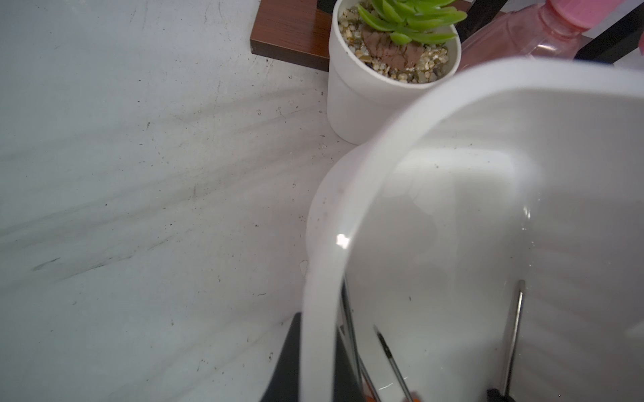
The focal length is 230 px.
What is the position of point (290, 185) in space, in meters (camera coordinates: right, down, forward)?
(-0.026, -0.011, 0.207)

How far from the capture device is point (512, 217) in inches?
4.85

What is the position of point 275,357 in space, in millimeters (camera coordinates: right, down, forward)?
(-31, 109, 164)

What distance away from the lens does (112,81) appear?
21.4 cm

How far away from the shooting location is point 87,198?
0.18m

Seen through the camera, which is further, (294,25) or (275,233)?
(294,25)

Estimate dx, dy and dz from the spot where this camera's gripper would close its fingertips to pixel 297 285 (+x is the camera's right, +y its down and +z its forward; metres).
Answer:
(-0.017, 0.015, 0.086)

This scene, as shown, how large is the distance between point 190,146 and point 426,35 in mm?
204

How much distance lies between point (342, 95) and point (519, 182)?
0.413ft

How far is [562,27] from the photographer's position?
0.14m

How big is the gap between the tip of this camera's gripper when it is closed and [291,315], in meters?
0.09

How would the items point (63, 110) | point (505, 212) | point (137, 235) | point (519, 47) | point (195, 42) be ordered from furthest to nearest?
1. point (195, 42)
2. point (63, 110)
3. point (137, 235)
4. point (519, 47)
5. point (505, 212)

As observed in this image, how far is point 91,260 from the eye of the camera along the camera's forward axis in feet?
0.55

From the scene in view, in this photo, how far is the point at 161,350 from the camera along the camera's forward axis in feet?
0.51

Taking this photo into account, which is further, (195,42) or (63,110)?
(195,42)

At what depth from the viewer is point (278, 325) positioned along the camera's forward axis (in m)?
0.17

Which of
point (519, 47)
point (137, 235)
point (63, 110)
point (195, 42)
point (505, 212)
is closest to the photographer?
point (505, 212)

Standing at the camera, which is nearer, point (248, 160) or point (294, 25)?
point (248, 160)

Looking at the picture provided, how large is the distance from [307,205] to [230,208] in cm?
6.6

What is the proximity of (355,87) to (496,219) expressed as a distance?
11.6 cm

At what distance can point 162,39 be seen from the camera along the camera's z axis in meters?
0.24

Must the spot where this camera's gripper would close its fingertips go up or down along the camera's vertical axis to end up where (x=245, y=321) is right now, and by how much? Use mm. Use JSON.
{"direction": "down", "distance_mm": 36}

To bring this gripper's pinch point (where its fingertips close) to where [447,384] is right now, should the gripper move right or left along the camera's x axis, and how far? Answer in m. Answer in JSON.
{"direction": "right", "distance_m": 0.077}

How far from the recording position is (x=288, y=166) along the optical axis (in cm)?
21.2

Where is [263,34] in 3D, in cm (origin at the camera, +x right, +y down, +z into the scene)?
(-5.8, -16.1, 23.6)

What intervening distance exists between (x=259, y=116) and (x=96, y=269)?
0.17 metres

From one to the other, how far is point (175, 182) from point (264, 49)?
158mm
